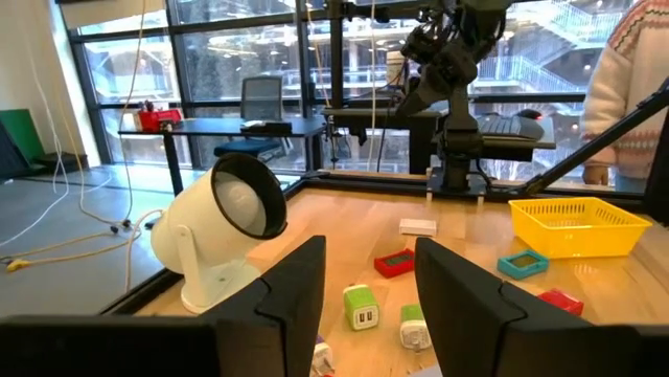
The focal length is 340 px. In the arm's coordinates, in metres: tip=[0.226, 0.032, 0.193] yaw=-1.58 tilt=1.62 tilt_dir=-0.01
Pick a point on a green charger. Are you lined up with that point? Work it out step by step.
Green charger: pixel (361, 305)
Going straight down, the gripper lands: below the picture
Offset right in the picture ≈ 0.013 m
Offset up in the picture ≈ 0.216 m
Picture right, in the arm's axes = (cos(yaw), sin(yaw)) = (cos(-1.58), sin(-1.58)) = (-0.009, -1.000)
Picture up, in the arm's axes = (-sin(yaw), cos(yaw)) = (1.000, -0.009)
Move = offset right × picture right + offset up × picture up = 0.013 × (-0.009, -1.000) + 0.216 × (1.000, -0.009) = (0.216, -0.015) m
Target = tip + move = (0.226, 0.032) + (0.216, -0.015) = (0.442, 0.017) m
Length of the move = √(0.216² + (-0.015)²) = 0.217 m
Lined up (within 0.02 m)? 0.217 ≥ 0.02, so no
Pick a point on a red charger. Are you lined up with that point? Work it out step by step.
Red charger: pixel (393, 265)
Going straight down, the gripper lands: below the picture
Offset right in the picture ≈ 0.065 m
Offset up in the picture ≈ 0.327 m
Picture right, in the arm's axes = (cos(yaw), sin(yaw)) = (cos(-1.58), sin(-1.58)) = (-0.009, -1.000)
Picture up, in the arm's axes = (-sin(yaw), cos(yaw)) = (1.000, -0.009)
Move = offset right × picture right + offset up × picture up = 0.065 × (-0.009, -1.000) + 0.327 × (1.000, -0.009) = (0.326, -0.068) m
Target = tip + move = (0.226, 0.032) + (0.326, -0.068) = (0.552, -0.036) m
Length of the move = √(0.326² + (-0.068)²) = 0.333 m
Lined up (within 0.02 m)? 0.333 ≥ 0.02, so no
